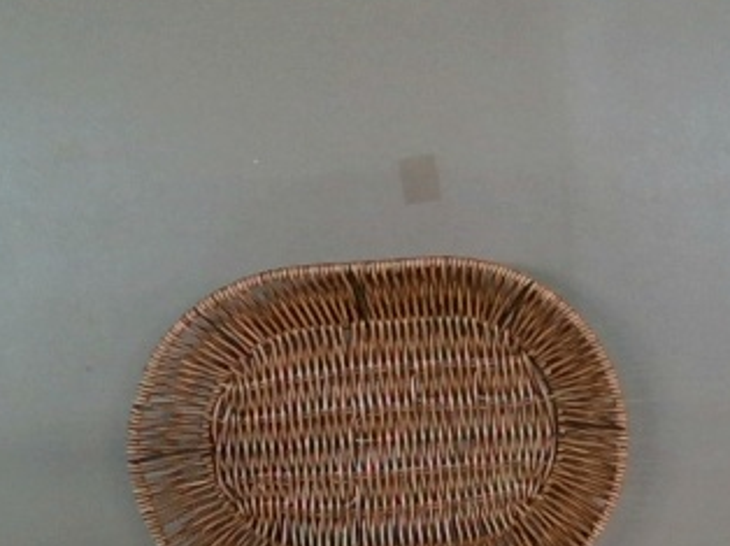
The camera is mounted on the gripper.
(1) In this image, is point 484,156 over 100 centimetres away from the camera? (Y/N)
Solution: N
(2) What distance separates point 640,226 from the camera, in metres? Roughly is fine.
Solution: 0.56 metres
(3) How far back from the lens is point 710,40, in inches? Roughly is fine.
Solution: 22 inches
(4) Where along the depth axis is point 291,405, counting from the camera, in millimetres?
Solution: 579 millimetres
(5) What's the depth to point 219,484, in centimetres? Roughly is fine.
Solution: 58 centimetres
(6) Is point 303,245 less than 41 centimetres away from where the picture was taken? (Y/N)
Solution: N
